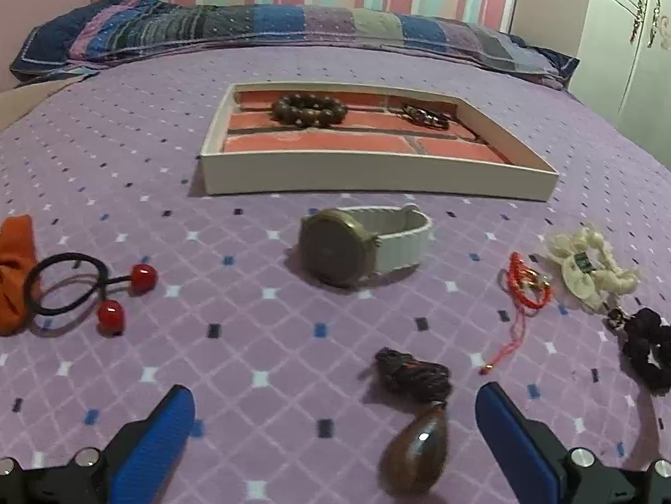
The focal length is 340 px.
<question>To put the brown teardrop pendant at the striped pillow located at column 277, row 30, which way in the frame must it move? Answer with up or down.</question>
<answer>up</answer>
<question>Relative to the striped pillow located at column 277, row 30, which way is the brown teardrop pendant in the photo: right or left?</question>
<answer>right</answer>
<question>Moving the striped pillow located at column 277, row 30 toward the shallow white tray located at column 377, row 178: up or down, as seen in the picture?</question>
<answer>down</answer>
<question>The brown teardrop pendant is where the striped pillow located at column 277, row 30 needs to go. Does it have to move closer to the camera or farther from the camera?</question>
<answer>closer</answer>
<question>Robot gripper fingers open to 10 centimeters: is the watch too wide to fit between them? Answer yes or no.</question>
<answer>No.</answer>
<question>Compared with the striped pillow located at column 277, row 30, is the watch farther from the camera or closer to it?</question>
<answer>closer</answer>
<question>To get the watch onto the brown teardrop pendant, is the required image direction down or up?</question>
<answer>down</answer>
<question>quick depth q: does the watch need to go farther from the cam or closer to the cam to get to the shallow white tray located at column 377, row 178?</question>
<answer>farther</answer>
